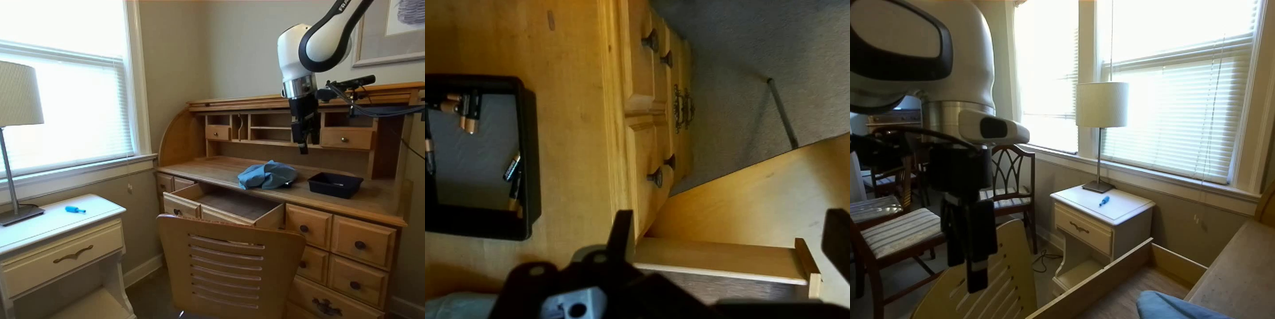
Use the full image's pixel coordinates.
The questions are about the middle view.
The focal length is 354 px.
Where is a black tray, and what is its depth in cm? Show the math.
Position in the image: (529, 144)
Edge pixels: (456, 75), (459, 235)
Size in the image = √((459 − 456)² + (235 − 75)²) = 160 px
Actual size ≈ 17.1 cm
Depth = focal length × actual size / size in the image = 354 × 17.1 / 160 = 37.8 cm
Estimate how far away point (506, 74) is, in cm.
39.9
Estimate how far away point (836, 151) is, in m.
0.63
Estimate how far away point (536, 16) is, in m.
0.38
